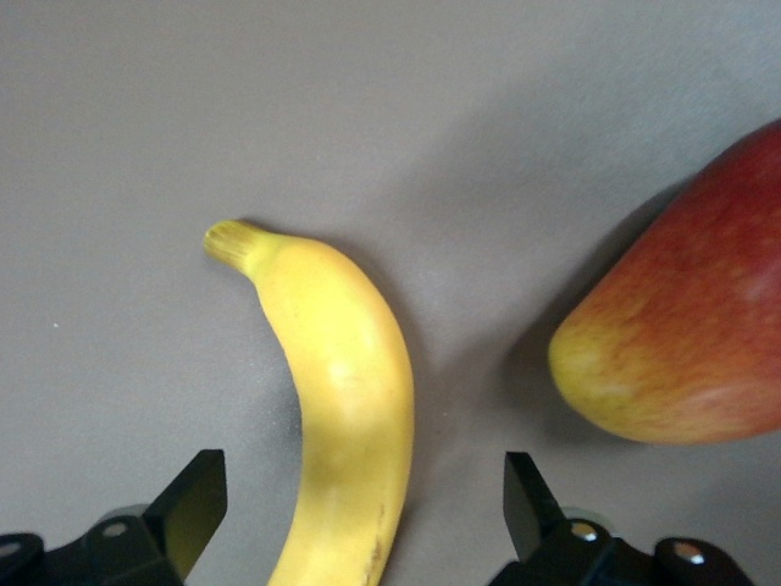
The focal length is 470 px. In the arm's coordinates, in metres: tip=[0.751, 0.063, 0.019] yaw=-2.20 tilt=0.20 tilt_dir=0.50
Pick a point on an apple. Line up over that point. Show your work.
Apple: pixel (665, 357)
Going straight down, the gripper lands at: (364, 477)
Gap right in the image ~ 0.087 m
Gap up in the image ~ 0.046 m
Image right, in the arm's axes = (cos(yaw), sin(yaw)) = (cos(-2.20), sin(-2.20)) = (-0.589, -0.808)
Image up, in the arm's axes = (-sin(yaw), cos(yaw)) = (0.808, -0.589)
Move = gap right * image right + gap up * image up = 0.087 * (-0.589, -0.808) + 0.046 * (0.808, -0.589) = (-0.014, -0.097) m
Target = tip + move = (0.751, 0.063) + (-0.014, -0.097) = (0.737, -0.034) m
Distance to move = sqrt((-0.014)**2 + (-0.097)**2) = 0.098 m
Already lined up (within 0.02 m)? 0.098 >= 0.02, so no
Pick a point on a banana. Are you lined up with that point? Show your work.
Banana: pixel (337, 330)
Going straight down, the gripper lands at: (364, 477)
Gap right in the image ~ -0.003 m
Gap up in the image ~ 0.052 m
Image right, in the arm's axes = (cos(yaw), sin(yaw)) = (cos(-2.20), sin(-2.20)) = (-0.589, -0.808)
Image up, in the arm's axes = (-sin(yaw), cos(yaw)) = (0.808, -0.589)
Move = gap right * image right + gap up * image up = -0.003 * (-0.589, -0.808) + 0.052 * (0.808, -0.589) = (0.044, -0.028) m
Target = tip + move = (0.751, 0.063) + (0.044, -0.028) = (0.795, 0.035) m
Distance to move = sqrt(0.044**2 + (-0.028)**2) = 0.052 m
Lined up (within 0.02 m)? 0.052 >= 0.02, so no
